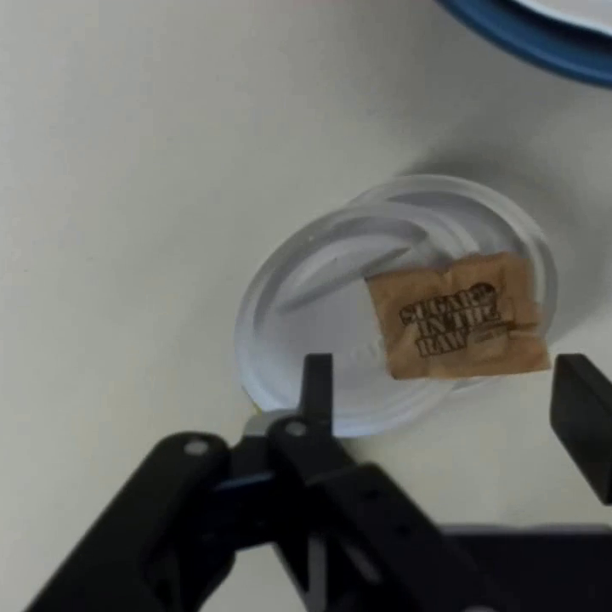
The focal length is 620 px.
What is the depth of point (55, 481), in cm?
34.5
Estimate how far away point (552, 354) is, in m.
0.255
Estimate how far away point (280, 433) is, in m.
0.120
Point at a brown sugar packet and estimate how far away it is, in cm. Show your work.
Pixel: (461, 317)
Opposite edges: (382, 335), (539, 306)
Span in the image = sqrt((539 - 382)^2 + (335 - 306)^2) = 160 px
True span ≈ 5.8 cm
Depth = focal length * true span / span in the image = 620 * 5.8 / 160 = 22.5 cm
